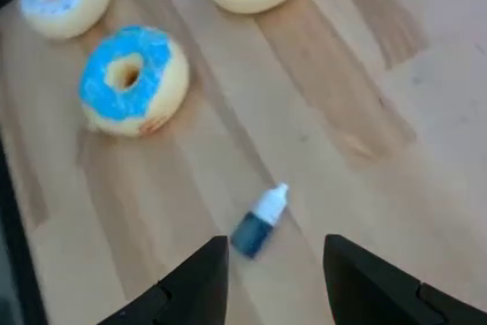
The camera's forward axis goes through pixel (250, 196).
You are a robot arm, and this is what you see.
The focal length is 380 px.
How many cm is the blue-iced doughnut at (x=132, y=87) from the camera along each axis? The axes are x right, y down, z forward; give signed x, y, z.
(-7.9, -7.3, 25.7)
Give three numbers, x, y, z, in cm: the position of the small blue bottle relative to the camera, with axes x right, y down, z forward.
(0.2, 2.4, 22.0)
